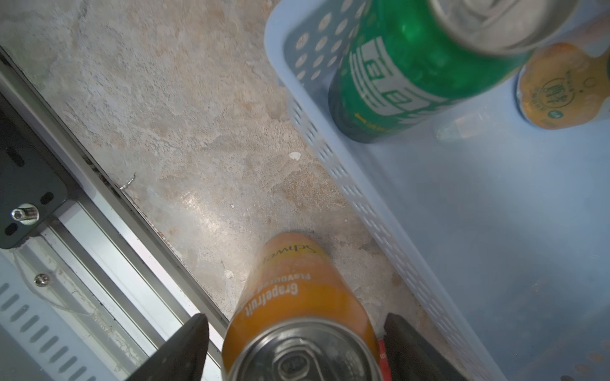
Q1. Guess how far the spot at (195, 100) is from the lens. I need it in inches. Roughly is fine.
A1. Measured from the camera, the spot at (195, 100) is 7 inches away.

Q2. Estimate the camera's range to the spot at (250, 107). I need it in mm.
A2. The z-distance from the camera to the spot at (250, 107) is 177 millimeters.

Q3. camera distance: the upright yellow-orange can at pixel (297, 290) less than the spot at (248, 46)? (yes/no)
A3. yes

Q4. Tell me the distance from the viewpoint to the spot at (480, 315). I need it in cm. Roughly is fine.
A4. From the viewpoint of this photo, the spot at (480, 315) is 20 centimeters away.

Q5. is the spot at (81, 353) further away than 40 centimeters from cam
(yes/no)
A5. no

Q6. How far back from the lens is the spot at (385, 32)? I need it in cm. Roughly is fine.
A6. The spot at (385, 32) is at a depth of 8 centimeters.

